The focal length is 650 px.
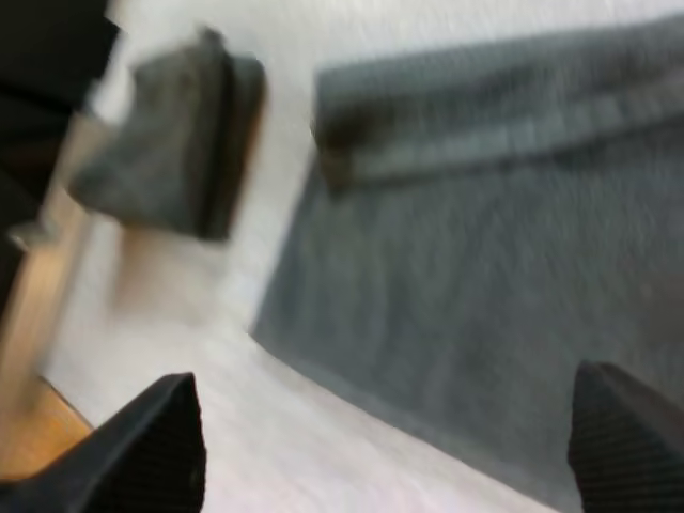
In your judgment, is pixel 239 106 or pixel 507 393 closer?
pixel 507 393

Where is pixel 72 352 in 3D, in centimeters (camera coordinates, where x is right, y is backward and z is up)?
(-24.8, -58.6, -7.7)

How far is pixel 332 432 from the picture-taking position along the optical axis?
377 mm

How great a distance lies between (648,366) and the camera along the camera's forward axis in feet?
0.90

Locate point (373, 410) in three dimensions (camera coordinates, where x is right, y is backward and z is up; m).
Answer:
(0.013, -0.361, -0.080)

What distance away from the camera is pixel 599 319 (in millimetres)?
290

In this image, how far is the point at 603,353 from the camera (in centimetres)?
28.6

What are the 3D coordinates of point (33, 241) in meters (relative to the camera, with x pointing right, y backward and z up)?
(-0.305, -0.634, 0.025)

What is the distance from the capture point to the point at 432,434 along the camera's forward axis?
335mm

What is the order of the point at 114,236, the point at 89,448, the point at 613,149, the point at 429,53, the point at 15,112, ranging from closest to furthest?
the point at 89,448 < the point at 613,149 < the point at 429,53 < the point at 114,236 < the point at 15,112

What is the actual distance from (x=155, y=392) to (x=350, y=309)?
0.29 meters

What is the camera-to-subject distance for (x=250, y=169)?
0.47m

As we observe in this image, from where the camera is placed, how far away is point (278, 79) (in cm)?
47.3

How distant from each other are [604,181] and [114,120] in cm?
46.8

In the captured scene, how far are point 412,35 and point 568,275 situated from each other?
0.597 ft

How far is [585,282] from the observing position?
29.7 centimetres

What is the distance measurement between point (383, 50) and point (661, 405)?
1.163 ft

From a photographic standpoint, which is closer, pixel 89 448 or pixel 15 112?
pixel 89 448

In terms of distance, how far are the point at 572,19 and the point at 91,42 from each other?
0.91m

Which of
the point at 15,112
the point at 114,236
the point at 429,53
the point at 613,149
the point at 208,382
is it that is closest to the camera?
the point at 613,149

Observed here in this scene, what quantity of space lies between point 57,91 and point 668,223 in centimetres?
105.5

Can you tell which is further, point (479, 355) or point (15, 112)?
point (15, 112)

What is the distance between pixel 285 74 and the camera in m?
0.47
